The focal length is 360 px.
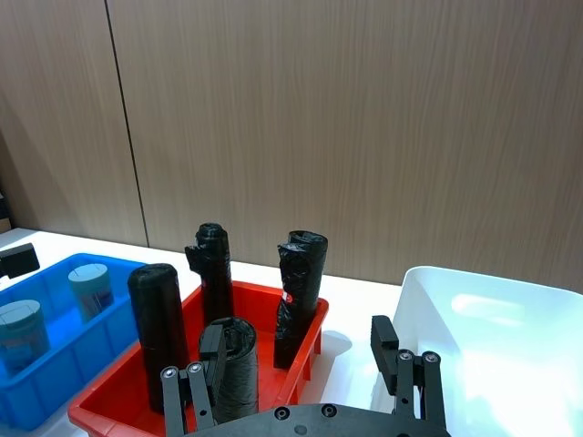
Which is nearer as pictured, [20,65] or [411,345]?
[411,345]

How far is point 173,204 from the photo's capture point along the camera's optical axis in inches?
27.83

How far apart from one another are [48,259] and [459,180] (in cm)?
77.8

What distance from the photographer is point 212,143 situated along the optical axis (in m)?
0.633

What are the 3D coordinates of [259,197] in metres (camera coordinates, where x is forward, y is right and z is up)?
(0.642, -0.055, 0.039)

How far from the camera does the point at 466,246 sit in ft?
1.834

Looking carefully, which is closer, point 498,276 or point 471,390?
point 471,390

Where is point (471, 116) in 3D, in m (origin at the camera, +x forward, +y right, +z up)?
(0.494, 0.252, 0.143)

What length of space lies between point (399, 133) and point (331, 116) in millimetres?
106

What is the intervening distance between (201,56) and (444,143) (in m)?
0.404

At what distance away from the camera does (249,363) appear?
0.241 metres

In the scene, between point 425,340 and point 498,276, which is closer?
point 425,340

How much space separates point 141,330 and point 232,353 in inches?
5.69

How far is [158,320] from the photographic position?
0.336 meters

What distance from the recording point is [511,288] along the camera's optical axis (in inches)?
15.94

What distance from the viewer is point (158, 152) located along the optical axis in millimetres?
674

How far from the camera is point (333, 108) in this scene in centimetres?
54.8

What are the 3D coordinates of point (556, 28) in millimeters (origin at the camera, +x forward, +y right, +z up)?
(433, 324, 232)

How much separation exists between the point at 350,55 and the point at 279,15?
0.398ft

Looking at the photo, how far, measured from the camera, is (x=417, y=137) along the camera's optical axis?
0.525m

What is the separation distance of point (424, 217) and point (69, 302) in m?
0.575

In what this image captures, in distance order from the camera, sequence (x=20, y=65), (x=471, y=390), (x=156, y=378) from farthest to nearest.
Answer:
(x=20, y=65) > (x=471, y=390) > (x=156, y=378)

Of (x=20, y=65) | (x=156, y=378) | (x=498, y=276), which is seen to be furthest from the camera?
(x=20, y=65)
